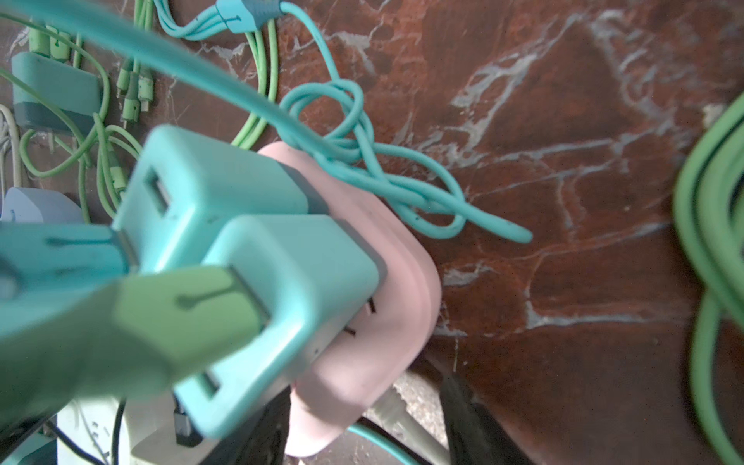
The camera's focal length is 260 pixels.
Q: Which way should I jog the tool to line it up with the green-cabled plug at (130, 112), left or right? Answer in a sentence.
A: To center on the green-cabled plug at (130, 112), the arm must translate left.
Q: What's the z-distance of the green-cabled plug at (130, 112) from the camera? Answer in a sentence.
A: The green-cabled plug at (130, 112) has a depth from the camera of 7.5 inches.
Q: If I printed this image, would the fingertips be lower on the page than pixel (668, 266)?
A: Yes.
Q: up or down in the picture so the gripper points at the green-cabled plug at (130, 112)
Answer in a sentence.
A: In this camera frame, the fingers aim at the green-cabled plug at (130, 112) once they move up.
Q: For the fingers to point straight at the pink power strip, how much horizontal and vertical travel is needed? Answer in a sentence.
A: The alignment correction needed for the pink power strip in the end effector's frame is 0.1 inches right and 0.6 inches up.
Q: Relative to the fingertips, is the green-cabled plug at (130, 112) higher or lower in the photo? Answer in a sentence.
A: In the photo, the green-cabled plug at (130, 112) appears higher than the fingertips.
